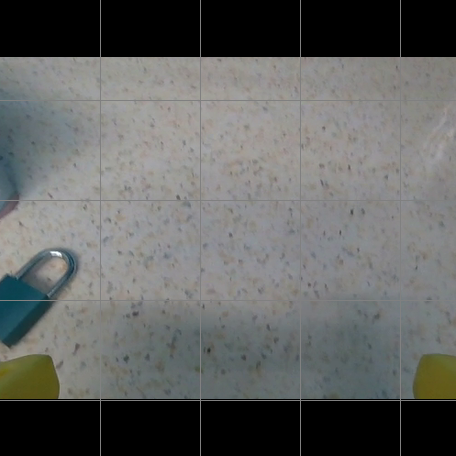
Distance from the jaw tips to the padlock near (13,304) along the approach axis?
To be level with the padlock near (13,304), the gripper must still advance 2.2 inches.
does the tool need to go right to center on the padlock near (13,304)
No
